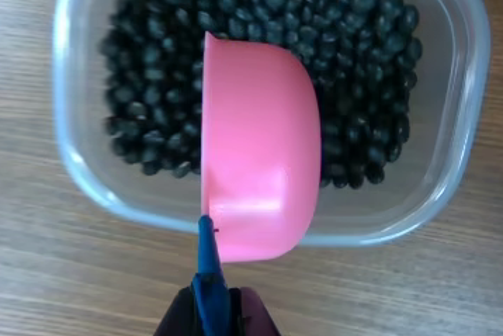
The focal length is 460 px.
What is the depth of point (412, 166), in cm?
19.1
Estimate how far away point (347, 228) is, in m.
0.18
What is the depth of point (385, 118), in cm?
20.4
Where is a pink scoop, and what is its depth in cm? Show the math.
Pixel: (259, 100)
Edges: (260, 44), (260, 259)
Apparent span = 259 - 44 = 215 px
Real span ≈ 6.6 cm
Depth = focal length · real span / apparent span = 460 · 6.6 / 215 = 14.1 cm
